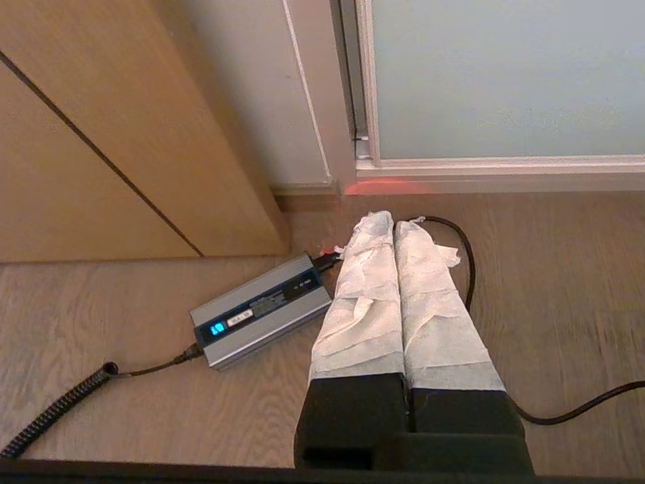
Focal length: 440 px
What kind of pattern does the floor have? Wood grain
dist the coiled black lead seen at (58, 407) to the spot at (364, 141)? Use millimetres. 690 millimetres
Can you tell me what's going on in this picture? A black gripper with its fingers wrapped in whitish tape points down at a wooden floor, where a silver power unit with black cables lies near a wooden panel and a pale-framed door or panel.
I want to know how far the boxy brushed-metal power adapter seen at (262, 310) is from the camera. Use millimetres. 726 millimetres
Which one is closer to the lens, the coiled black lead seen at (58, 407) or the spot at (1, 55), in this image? The spot at (1, 55)
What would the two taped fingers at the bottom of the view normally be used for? Gripping and picking things up
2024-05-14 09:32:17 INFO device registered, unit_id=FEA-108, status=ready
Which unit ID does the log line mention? FEA-108
